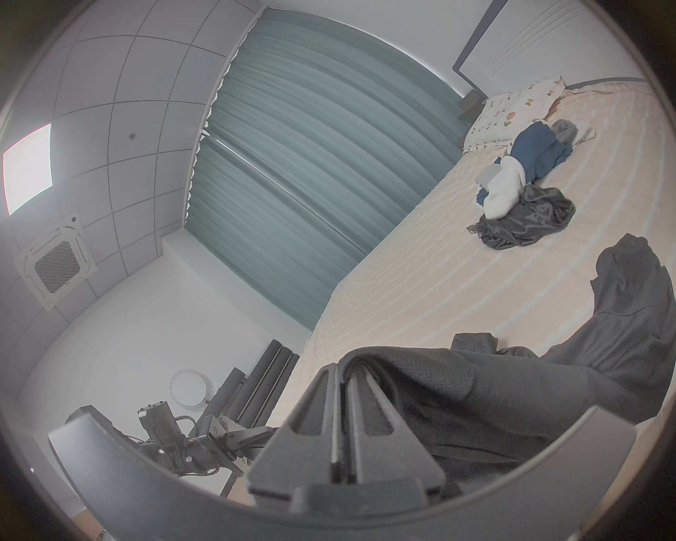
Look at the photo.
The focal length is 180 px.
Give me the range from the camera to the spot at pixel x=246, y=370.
7.1 ft.
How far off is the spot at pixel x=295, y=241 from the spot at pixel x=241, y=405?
6.7 ft.
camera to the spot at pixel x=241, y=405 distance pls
5.4 ft.
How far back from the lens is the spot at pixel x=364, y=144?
4.6 ft.
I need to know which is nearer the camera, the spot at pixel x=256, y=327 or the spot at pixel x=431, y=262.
The spot at pixel x=431, y=262.
